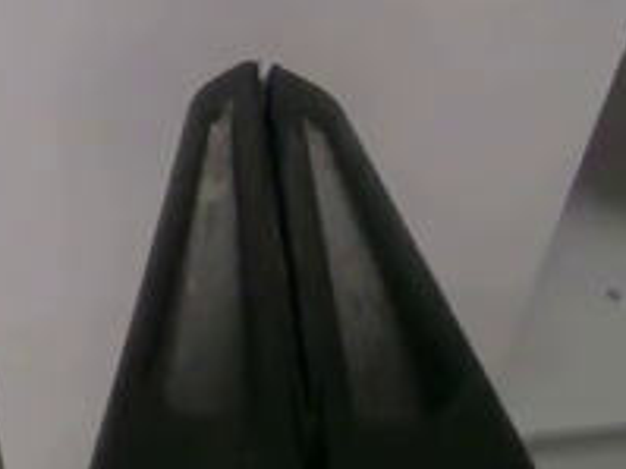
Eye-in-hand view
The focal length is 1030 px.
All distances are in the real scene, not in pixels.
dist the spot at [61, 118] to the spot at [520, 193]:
0.193 m
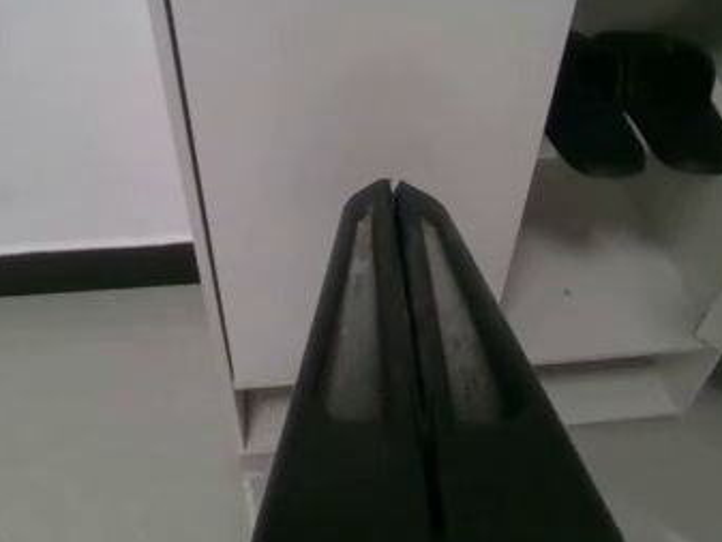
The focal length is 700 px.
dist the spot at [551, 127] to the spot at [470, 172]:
0.146 m
